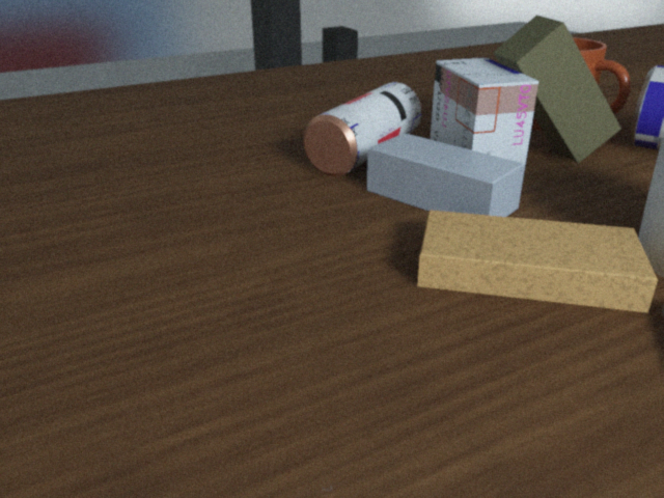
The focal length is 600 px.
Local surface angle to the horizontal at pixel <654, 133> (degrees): 68 degrees
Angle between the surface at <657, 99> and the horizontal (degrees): 64 degrees
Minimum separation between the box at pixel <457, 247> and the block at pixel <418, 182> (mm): 21 millimeters
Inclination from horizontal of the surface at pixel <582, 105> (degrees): 90 degrees
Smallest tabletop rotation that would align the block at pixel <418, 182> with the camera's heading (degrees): 48 degrees
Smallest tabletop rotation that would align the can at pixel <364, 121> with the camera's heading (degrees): 32 degrees
